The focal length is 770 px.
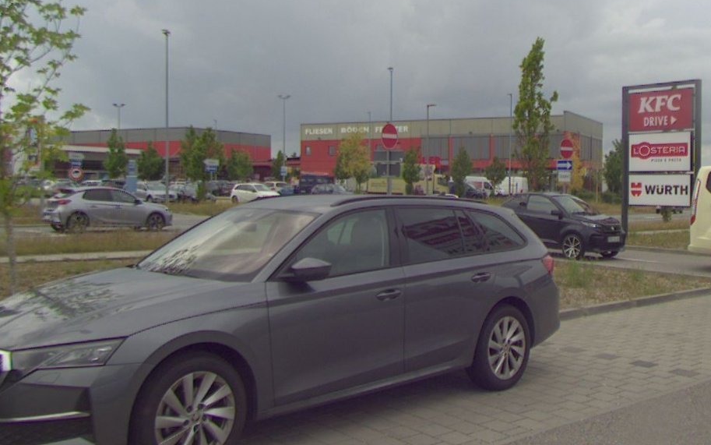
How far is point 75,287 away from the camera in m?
4.63

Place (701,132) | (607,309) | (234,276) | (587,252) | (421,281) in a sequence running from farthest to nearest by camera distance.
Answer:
(701,132) → (587,252) → (607,309) → (421,281) → (234,276)

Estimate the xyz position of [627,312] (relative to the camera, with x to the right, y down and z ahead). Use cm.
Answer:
(337, 108, 937)

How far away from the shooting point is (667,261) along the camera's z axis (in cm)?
1560

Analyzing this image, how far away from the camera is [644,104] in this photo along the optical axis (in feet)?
71.2

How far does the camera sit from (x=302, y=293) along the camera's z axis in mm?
4613

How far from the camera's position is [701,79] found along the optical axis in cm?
2034

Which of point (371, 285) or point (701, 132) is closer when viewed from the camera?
point (371, 285)

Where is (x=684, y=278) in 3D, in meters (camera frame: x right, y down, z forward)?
(5.56, 0.91, 12.68)

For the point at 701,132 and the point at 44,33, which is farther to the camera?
the point at 701,132

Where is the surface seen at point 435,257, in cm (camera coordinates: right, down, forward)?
(58, 24, 543)

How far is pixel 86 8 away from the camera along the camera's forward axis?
985 centimetres

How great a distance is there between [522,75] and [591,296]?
1908 cm

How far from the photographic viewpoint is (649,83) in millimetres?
21513

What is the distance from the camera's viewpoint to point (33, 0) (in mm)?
9894

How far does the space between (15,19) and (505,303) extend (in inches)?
281

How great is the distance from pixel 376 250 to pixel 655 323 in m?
4.60

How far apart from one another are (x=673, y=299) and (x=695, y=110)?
11.9 metres

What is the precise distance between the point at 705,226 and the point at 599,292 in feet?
14.8

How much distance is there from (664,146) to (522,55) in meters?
8.59

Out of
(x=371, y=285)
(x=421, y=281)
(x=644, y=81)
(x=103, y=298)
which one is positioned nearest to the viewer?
(x=103, y=298)

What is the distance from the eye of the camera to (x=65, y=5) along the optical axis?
33.7 ft

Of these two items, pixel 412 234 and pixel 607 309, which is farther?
pixel 607 309
